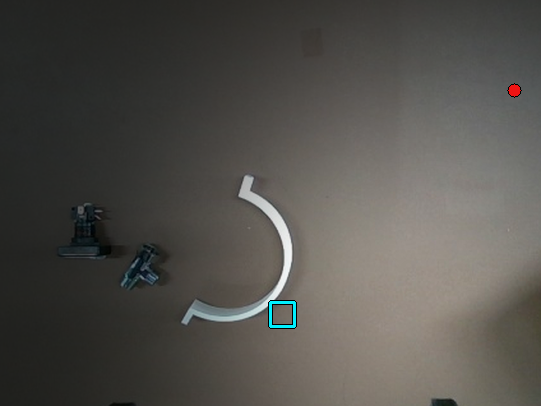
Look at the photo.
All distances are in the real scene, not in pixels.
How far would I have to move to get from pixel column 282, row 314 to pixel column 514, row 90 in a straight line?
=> 0.377 meters
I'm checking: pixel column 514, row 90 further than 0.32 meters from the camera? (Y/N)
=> Y
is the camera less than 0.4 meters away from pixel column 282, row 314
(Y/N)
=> N
